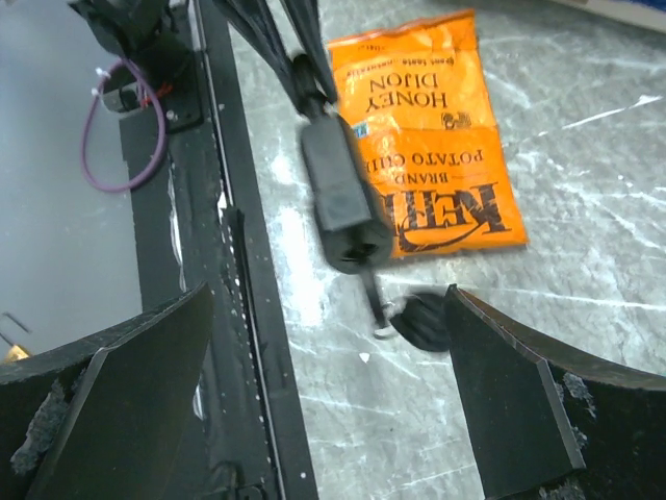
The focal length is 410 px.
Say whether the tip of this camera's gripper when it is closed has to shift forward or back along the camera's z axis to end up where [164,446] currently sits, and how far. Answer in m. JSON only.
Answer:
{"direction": "back", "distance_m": 0.037}

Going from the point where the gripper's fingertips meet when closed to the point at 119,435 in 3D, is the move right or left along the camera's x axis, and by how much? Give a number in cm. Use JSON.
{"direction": "left", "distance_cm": 4.4}

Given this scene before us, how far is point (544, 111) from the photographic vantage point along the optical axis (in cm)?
42.9

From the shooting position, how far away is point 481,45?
46.5 centimetres

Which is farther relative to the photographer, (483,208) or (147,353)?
(483,208)

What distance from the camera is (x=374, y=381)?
0.39 metres

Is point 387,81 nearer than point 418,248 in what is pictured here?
No

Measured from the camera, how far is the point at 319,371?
40.2cm

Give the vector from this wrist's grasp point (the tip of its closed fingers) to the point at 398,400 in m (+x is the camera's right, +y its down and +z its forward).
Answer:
(0.059, 0.124, 0.232)

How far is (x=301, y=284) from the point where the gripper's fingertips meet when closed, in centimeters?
28.4

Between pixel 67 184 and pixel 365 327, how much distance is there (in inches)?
16.87

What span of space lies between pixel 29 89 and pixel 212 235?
15.54 inches

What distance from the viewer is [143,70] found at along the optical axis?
1.651ft

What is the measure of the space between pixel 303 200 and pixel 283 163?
55 mm

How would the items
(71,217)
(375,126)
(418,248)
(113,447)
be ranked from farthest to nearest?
(71,217) → (375,126) → (418,248) → (113,447)

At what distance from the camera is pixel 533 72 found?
444 millimetres

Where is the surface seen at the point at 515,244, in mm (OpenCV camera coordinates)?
(166, -3, 386)

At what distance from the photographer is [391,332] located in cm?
39.8

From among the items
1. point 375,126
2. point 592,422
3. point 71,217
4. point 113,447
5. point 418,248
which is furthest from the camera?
point 71,217

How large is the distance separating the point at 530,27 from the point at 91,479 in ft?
1.80

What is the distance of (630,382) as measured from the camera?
6.5 cm

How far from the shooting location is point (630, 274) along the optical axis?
37.2 centimetres

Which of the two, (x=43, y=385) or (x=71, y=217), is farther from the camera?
(x=71, y=217)

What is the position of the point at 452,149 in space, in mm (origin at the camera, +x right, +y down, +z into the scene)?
(113, -100, 414)

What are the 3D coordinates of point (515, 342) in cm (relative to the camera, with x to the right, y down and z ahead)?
(4.0, 2.1, 9.3)

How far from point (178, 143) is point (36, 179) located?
0.21m

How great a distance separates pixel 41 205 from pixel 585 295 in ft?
2.10
